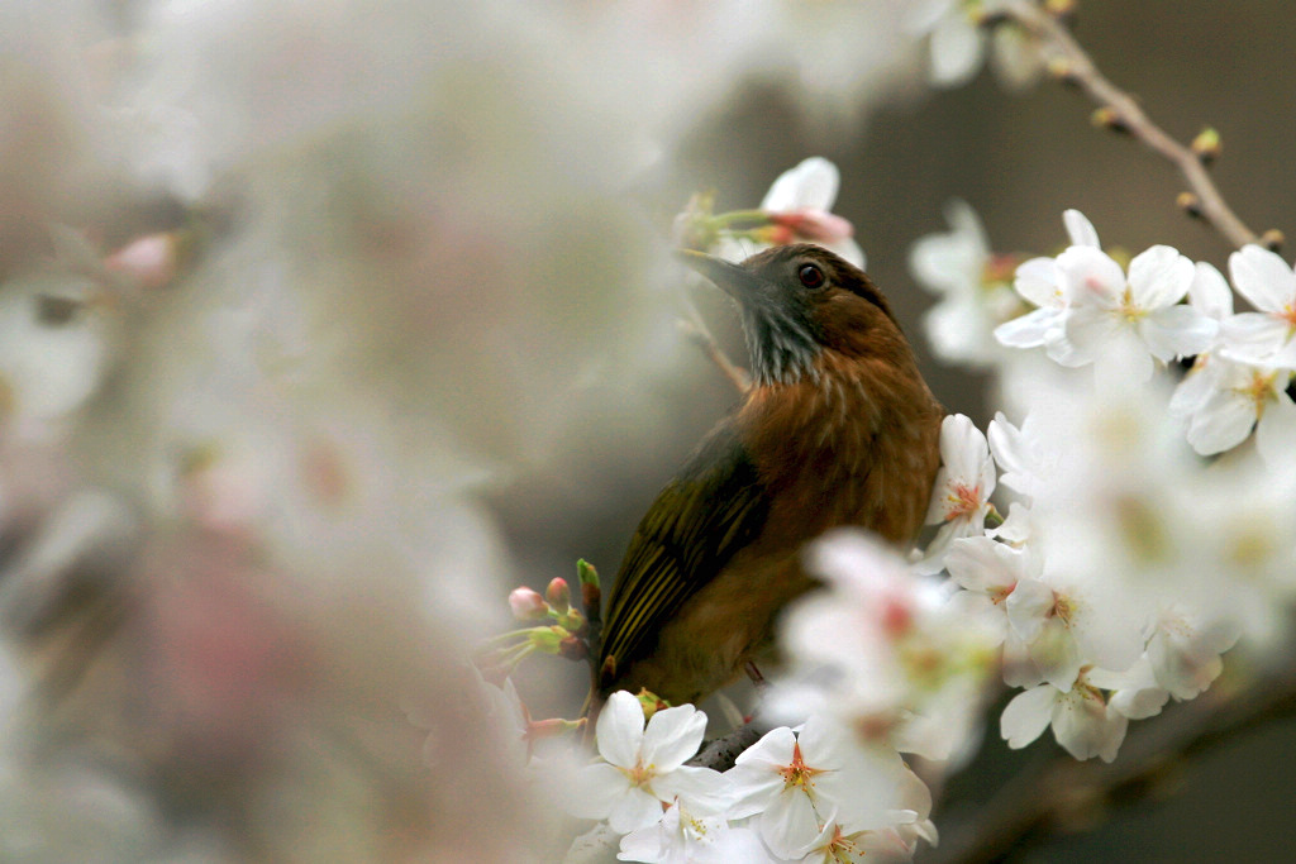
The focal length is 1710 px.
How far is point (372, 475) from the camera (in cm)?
29.9
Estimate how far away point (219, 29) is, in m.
0.310
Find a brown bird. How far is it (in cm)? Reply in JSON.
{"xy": [773, 473], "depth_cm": 52.1}
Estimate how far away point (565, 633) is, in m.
0.453
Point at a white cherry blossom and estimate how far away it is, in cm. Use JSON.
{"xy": [646, 767], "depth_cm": 40.2}
